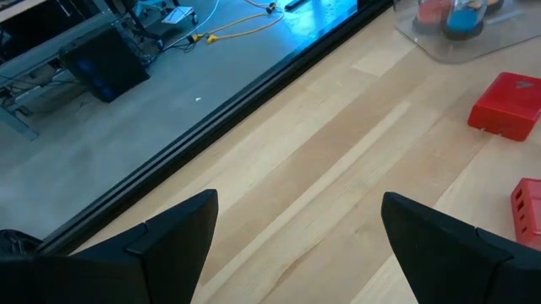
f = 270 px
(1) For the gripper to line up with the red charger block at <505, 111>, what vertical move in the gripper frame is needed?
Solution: up by 0.4 in
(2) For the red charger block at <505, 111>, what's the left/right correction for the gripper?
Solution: right by 7.6 in
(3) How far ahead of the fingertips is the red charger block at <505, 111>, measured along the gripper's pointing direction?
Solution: 5.5 in
